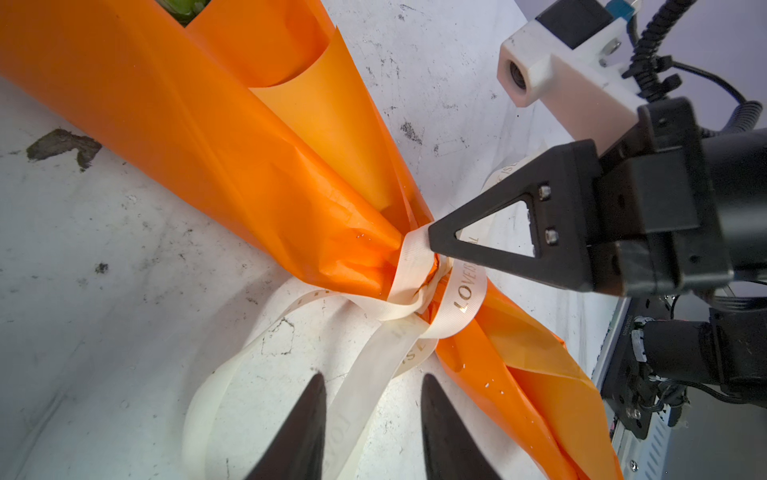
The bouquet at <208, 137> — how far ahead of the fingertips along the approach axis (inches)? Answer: 2.8 inches.
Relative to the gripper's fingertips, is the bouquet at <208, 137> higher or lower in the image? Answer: Higher.
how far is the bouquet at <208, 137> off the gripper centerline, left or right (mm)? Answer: Left: 76 millimeters.
